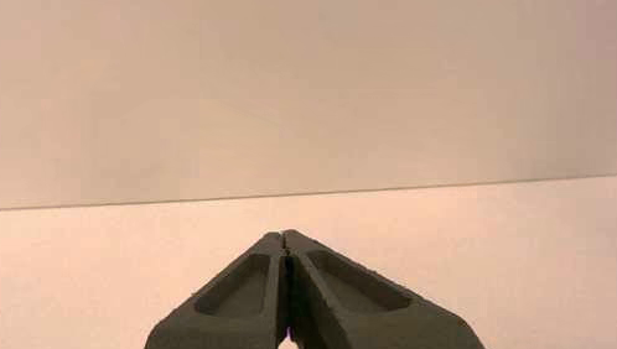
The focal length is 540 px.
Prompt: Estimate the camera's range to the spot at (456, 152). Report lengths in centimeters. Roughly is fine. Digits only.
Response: 73

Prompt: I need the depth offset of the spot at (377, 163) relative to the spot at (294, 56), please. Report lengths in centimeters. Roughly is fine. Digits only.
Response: 13

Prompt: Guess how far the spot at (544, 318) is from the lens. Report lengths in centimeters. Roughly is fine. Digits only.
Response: 61

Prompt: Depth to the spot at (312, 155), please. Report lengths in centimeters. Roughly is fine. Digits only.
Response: 68

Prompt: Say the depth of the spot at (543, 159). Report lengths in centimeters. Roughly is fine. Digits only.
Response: 77

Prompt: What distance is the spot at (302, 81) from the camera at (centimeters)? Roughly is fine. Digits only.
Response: 61

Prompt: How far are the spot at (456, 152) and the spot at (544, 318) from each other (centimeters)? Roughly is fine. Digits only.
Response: 23

